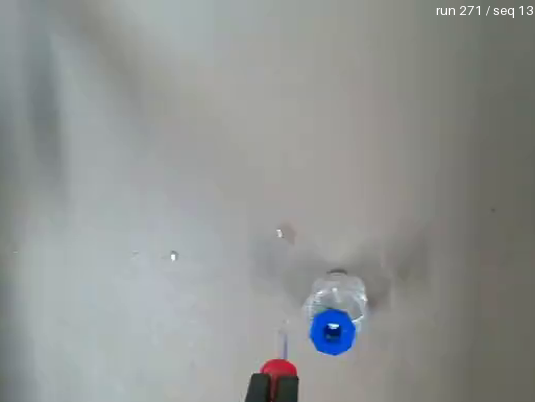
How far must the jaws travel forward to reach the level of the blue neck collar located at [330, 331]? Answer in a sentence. In the pointing direction, the distance still to close between the jaws and the blue neck collar located at [330, 331] is 163 mm.
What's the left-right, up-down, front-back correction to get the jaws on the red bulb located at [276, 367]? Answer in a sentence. The TCP reaches the red bulb located at [276, 367] after a tool-frame translation of 0 mm right, 11 mm up and 1 mm forward.
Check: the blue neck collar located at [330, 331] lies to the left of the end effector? no
